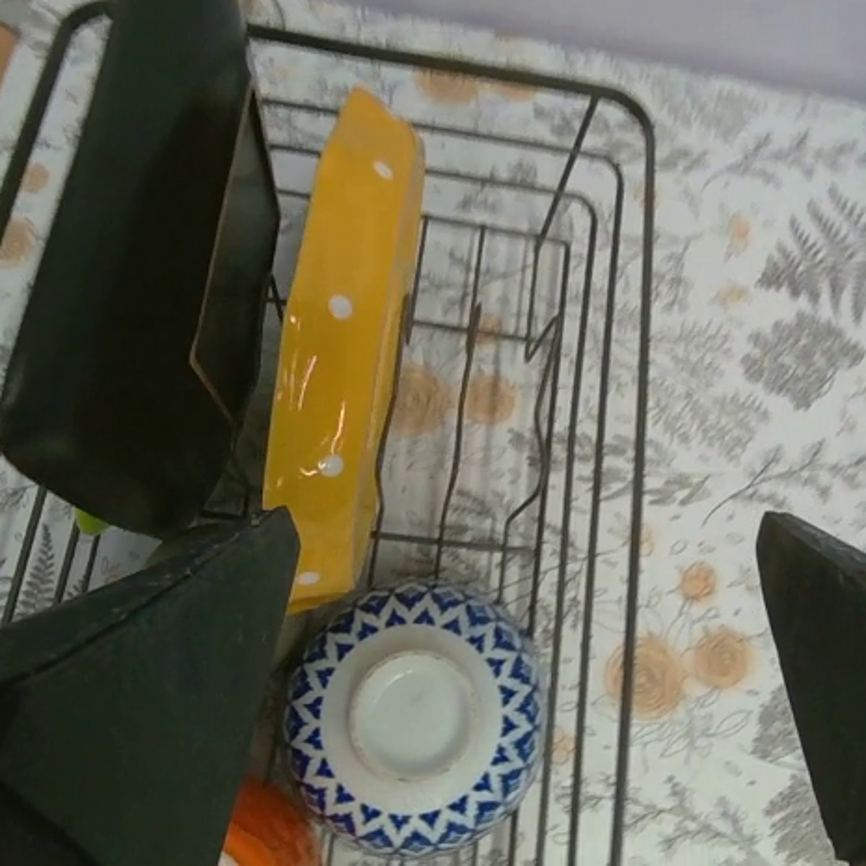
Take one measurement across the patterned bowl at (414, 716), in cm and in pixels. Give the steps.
Actual size ~ 10.0 cm
Edges: (285, 718), (541, 718)
Apparent size = 541 - 285 = 256 px
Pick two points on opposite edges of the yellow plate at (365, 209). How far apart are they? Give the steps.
Actual size ~ 16.4 cm
Edges: (301, 609), (379, 101)
Apparent size = sqrt((379 - 301)**2 + (609 - 101)**2) = 514 px
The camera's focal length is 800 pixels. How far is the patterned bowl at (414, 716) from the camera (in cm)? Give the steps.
Depth = focal length * actual size / apparent size = 800 * 10.0 / 256 = 31.2 cm
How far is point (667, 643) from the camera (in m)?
0.40
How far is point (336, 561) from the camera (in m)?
0.25
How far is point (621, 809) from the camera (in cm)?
36.4
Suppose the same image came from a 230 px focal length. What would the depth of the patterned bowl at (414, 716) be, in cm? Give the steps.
Depth = focal length * actual size / apparent size = 230 * 10.0 / 256 = 9.0 cm
